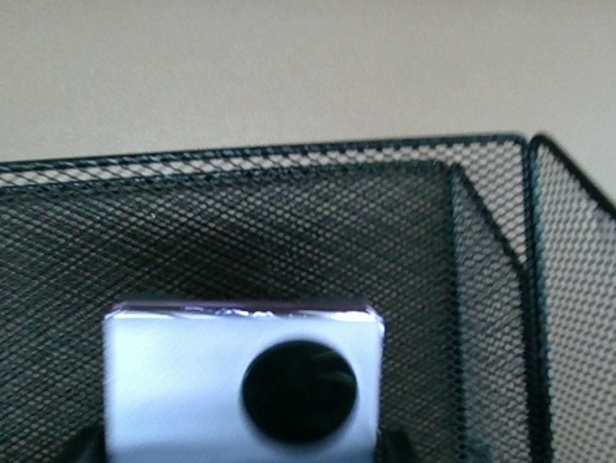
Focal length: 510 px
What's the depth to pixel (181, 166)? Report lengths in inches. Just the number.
9

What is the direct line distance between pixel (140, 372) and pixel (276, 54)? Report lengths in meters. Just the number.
0.16

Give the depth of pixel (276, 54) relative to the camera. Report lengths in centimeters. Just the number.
23

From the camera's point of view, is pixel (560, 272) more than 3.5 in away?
Yes

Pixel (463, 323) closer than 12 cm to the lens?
No

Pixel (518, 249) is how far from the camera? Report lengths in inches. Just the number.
8

